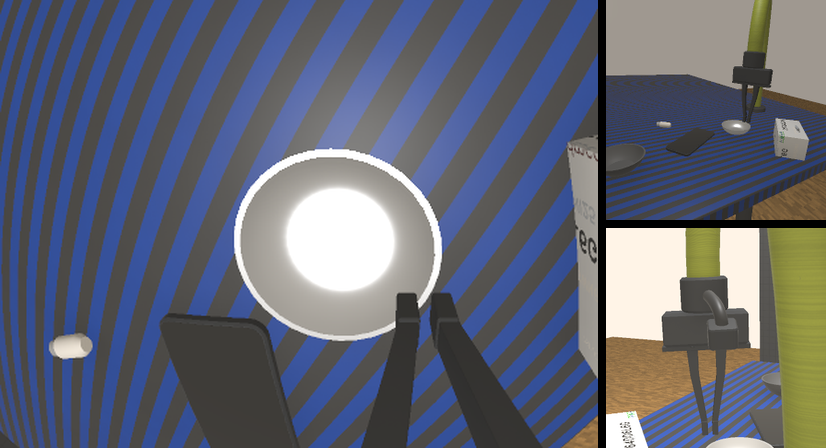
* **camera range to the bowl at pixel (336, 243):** 19.0 centimetres
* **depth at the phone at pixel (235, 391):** 23.8 centimetres
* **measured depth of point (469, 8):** 14.2 centimetres
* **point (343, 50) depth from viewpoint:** 16.2 centimetres
